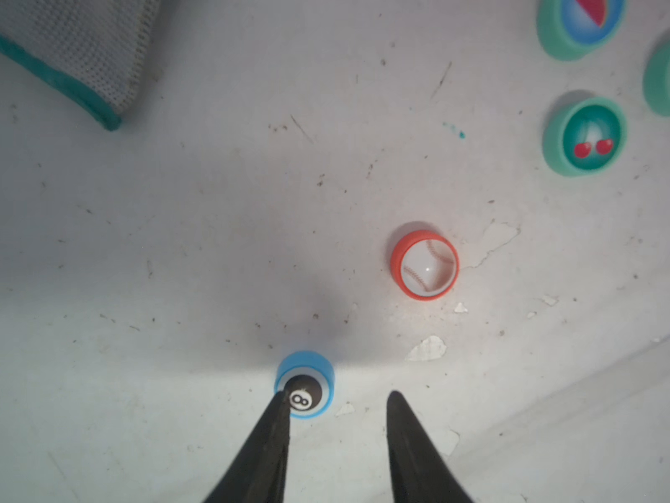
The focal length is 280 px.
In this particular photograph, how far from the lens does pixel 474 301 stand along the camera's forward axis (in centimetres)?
12.2

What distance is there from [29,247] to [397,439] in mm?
152

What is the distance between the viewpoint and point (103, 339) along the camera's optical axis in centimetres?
12.3

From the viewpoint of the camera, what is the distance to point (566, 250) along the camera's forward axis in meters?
0.118

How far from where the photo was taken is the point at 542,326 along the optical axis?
125 millimetres

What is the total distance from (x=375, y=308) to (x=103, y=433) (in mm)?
135

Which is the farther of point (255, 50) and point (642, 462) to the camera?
point (642, 462)

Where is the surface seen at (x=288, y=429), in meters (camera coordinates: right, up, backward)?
(-0.013, -0.048, -0.082)

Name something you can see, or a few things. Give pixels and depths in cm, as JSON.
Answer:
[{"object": "teal cherry cap", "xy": [586, 137], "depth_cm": 10.1}, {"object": "red baseball cap", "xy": [425, 265], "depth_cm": 11.1}, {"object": "blue eight-ball cap", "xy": [305, 386], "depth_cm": 11.6}]

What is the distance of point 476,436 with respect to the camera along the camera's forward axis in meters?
0.136

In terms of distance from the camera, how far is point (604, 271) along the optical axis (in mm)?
120

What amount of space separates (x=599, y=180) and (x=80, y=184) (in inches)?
8.06

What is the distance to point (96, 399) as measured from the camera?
129 millimetres

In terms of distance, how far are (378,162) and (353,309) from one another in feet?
0.190

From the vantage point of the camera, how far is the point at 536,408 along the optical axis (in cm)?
13.3

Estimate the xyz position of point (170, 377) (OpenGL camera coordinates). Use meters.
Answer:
(-0.072, -0.052, -0.127)

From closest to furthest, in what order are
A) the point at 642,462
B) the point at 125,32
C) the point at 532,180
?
1. the point at 125,32
2. the point at 532,180
3. the point at 642,462

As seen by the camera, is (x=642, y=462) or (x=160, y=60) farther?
(x=642, y=462)
